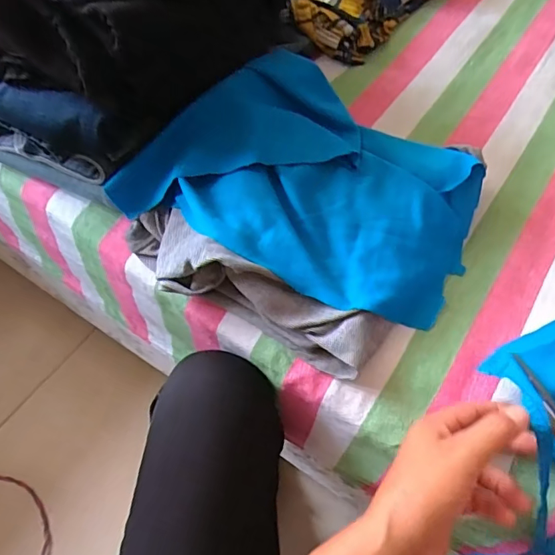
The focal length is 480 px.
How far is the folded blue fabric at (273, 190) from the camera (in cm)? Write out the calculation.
Edges: (155, 138), (464, 272)
Physical span ≈ 30.0 cm
Span in pixels = √((464 - 155)² + (272 - 138)²) = 337 px
Depth = focal length · physical span / span in pixels = 480 · 30.0 / 337 = 42.7 cm
